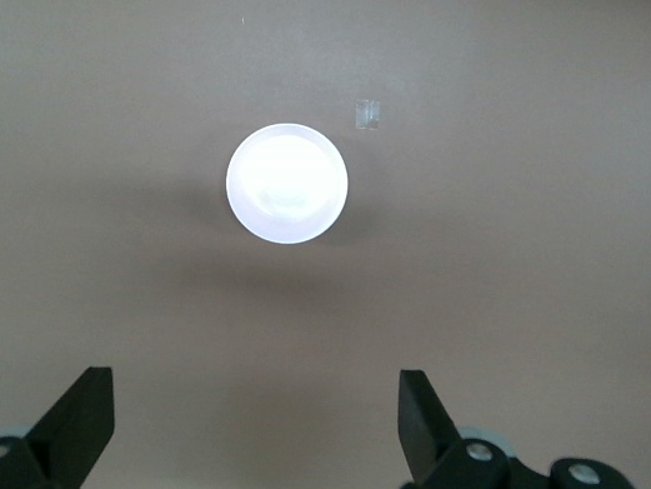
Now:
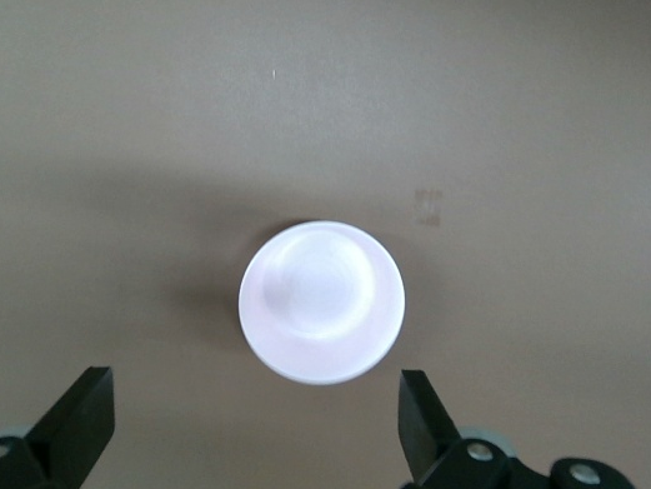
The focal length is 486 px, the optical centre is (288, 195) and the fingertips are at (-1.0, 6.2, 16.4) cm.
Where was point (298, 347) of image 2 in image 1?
[274, 224]
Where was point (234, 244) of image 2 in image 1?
[221, 161]
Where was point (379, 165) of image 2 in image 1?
[327, 83]
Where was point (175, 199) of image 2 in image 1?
[176, 122]
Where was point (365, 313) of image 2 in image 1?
[322, 196]
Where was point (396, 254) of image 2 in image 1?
[343, 149]
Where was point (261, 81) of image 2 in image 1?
[234, 27]
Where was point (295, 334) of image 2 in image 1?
[272, 216]
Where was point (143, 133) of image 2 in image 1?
[149, 73]
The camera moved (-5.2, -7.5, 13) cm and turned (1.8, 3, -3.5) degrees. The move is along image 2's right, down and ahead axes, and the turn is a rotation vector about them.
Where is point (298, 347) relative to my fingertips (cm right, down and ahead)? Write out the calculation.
In image 1: (274, 224)
Lens distortion: small
Without the rotation = (274, 224) rotated by (-1.8, -3, 3.5) degrees = (246, 238)
Shift in y = 238 - 347 = -109 px
Pixels from centre = 238 - 195 = 43 px
Depth = (focal length * move down - pixels from centre * move ahead) / shift = (486 * (-7.5) - 43 * 13) / (-109) = (-3645 - 559) / (-109) = -4204 / (-109) = 38.6 cm
Right of the camera = (x - centre x) * depth / focal length = (298 - 288) * 38.6 / 486 = 0.8 cm
Down from the camera = (y - centre y) * depth / focal length = (347 - 195) * 38.6 / 486 = 12.1 cm
From the fingertips = (right, down, depth) - fingertips = (0.8, 12.1, 38.6) - (-1.0, 6.2, 16.4) = (1.8, 5.9, 22.2) cm
Would closing now pinch that exact spot? no
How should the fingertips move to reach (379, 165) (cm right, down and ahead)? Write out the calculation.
In image 1: (327, 83)
Lens distortion: small
Without the rotation = (327, 83) rotated by (-1.8, -3, 3.5) degrees = (308, 101)
Shift in x = 308 - 379 = -71 px
Pixels from centre = 308 - 288 = 20 px
Depth = (focal length * move right - pixels from centre * move ahead) / shift = (486 * (-5.2) - 20 * 13) / (-71) = (-2527.2 - 260) / (-71) = -2787.2 / (-71) = 39.3 cm
Right of the camera = (x - centre x) * depth / focal length = (379 - 288) * 39.3 / 486 = 7.4 cm
Down from the camera = (y - centre y) * depth / focal length = (165 - 195) * 39.3 / 486 = -2.4 cm
From the fingertips = (right, down, depth) - fingertips = (7.4, -2.4, 39.3) - (-1.0, 6.2, 16.4) = (8.4, -8.6, 22.9) cm
Would closing now pinch that exact spot? no
